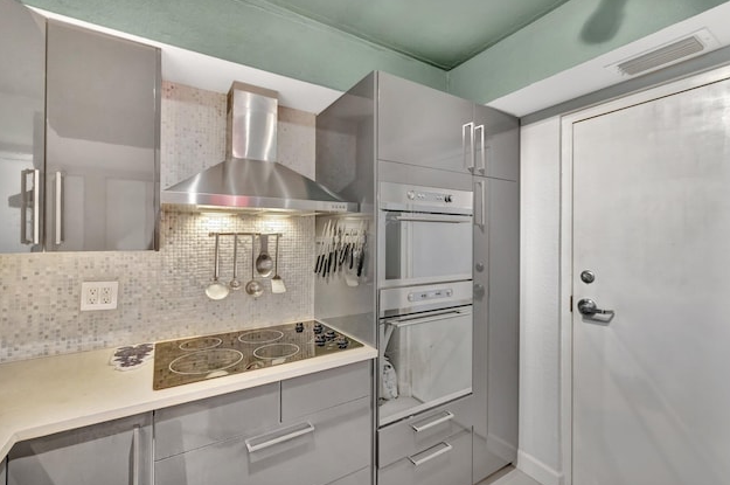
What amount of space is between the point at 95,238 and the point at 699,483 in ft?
8.45

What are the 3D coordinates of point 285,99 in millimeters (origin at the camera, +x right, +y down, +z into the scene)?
(-435, -782, 1846)

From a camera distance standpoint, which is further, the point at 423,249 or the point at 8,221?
the point at 423,249

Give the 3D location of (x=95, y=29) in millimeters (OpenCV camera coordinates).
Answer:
(-1014, -799, 1269)

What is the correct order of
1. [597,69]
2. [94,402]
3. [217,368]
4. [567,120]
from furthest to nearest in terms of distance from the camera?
[567,120]
[597,69]
[217,368]
[94,402]

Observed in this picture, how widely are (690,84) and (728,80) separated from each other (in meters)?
0.11

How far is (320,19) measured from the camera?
1712 mm

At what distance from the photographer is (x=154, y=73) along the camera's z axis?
1320mm

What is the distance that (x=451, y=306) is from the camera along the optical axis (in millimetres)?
1741

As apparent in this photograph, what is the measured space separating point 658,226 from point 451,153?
0.99 m

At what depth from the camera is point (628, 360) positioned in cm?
160

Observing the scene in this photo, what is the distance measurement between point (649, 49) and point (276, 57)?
1.60 m

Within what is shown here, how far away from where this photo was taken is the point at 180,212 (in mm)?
1627

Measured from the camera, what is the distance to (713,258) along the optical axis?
4.48 ft

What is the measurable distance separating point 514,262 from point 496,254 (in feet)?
0.62

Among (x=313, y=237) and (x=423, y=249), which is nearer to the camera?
(x=423, y=249)

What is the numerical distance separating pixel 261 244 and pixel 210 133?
62cm

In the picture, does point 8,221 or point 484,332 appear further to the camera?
point 484,332

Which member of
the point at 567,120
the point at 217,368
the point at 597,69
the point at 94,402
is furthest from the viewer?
the point at 567,120

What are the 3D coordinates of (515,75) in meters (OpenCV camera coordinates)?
(0.79, -0.87, 1.75)

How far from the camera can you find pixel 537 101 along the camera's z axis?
1.85 metres

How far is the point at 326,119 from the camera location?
1919 mm

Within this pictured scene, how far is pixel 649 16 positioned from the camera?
1265mm
